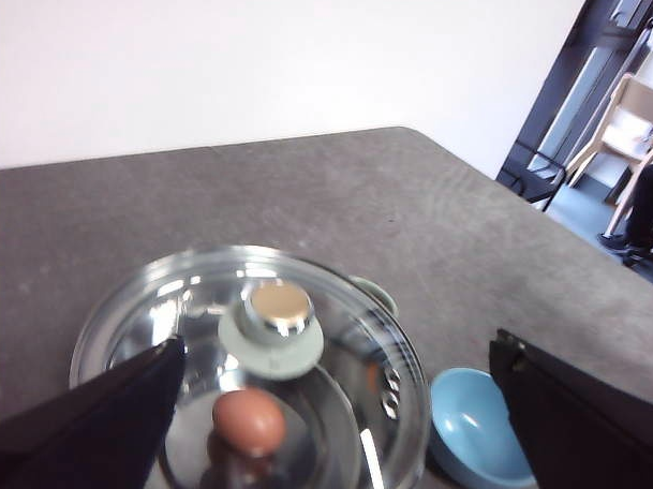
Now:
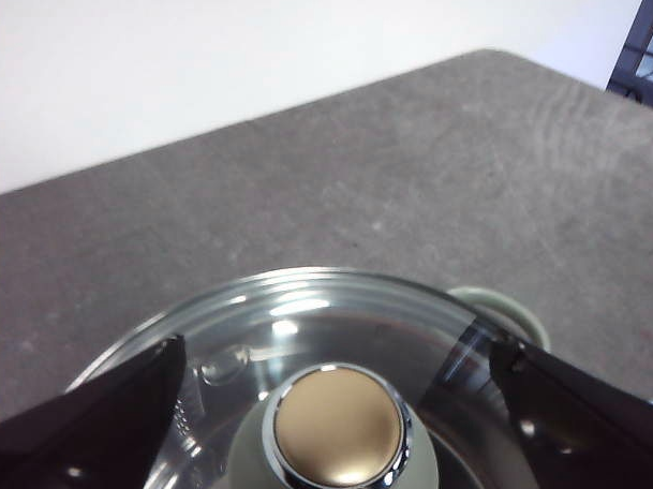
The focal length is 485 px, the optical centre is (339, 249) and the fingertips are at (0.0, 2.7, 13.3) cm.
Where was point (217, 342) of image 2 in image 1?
[201, 285]
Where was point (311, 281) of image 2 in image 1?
[263, 257]
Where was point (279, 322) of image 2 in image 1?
[241, 280]
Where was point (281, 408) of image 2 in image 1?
[253, 297]
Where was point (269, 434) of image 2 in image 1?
[249, 306]
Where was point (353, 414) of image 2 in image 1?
[288, 303]
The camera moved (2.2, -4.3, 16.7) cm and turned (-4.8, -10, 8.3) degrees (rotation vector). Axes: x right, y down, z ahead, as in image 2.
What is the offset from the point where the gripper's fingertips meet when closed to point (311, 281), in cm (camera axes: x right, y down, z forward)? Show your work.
In image 1: (263, 257)
Lens distortion: small
Without the rotation = (263, 257) rotated by (4.8, 10, -8.3) degrees = (347, 221)
Disparity in y = 221 − 281 = -60 px
Pixels from centre = 221 − 249 = -28 px
Depth = (focal length × move down − pixels from centre × move ahead) ÷ disparity = (485 × (-4.3) − (-28) × 16.7) ÷ (-60) = (-2085.5 − (-467.6)) ÷ (-60) = -1617.9 ÷ (-60) = 27.0 cm
Right of the camera = (x − centre x) × depth ÷ focal length = (311 − 339) × 27.0 ÷ 485 = -1.6 cm
Down from the camera = (y − centre y) × depth ÷ focal length = (281 − 249) × 27.0 ÷ 485 = 1.8 cm
Offset = (right, down, depth) − fingertips = (-1.6, 1.8, 27.0) − (0.0, 2.7, 13.3) = (-1.6, -0.9, 13.7) cm
Would the fingertips close on that exact spot? no
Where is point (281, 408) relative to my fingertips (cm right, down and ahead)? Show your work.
In image 1: (253, 297)
Lens distortion: small
Without the rotation = (253, 297) rotated by (4.8, 10, -8.3) degrees = (343, 261)
Disparity in y = 261 − 408 = -147 px
Pixels from centre = 261 − 249 = 12 px
Depth = (focal length × move down − pixels from centre × move ahead) ÷ disparity = (485 × (-4.3) − 12 × 16.7) ÷ (-147) = (-2085.5 − 200.4) ÷ (-147) = -2285.9 ÷ (-147) = 15.6 cm
Right of the camera = (x − centre x) × depth ÷ focal length = (281 − 339) × 15.6 ÷ 485 = -1.9 cm
Down from the camera = (y − centre y) × depth ÷ focal length = (408 − 249) × 15.6 ÷ 485 = 5.1 cm
Offset = (right, down, depth) − fingertips = (-1.9, 5.1, 15.6) − (0.0, 2.7, 13.3) = (-1.9, 2.4, 2.3) cm
Would the fingertips close on that exact spot? no
